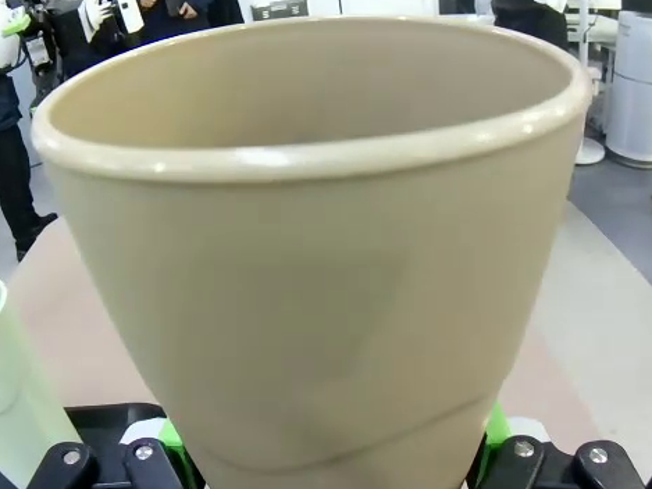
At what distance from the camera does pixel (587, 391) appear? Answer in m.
Close to 1.295 m.
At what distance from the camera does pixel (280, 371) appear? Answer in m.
Close to 0.061 m.
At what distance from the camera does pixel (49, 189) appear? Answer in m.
Close to 3.173 m.
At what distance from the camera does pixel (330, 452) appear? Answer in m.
Close to 0.071 m.
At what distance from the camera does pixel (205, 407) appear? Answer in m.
Close to 0.070 m.
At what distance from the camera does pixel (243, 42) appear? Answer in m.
Close to 0.105 m.
